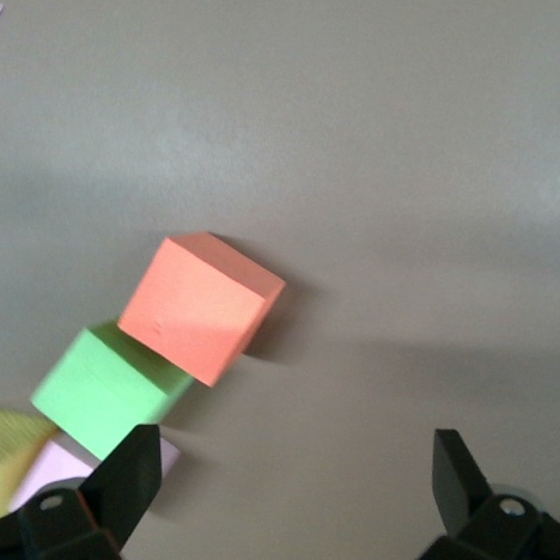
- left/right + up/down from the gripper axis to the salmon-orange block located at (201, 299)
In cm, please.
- 5.7cm left, 4.3cm up.
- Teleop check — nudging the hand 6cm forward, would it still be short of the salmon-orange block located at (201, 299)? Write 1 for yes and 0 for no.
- 1
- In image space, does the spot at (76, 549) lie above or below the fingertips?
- Below.
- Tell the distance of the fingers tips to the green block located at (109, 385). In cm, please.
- Approx. 14.9cm.
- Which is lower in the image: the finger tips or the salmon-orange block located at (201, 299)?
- The finger tips.
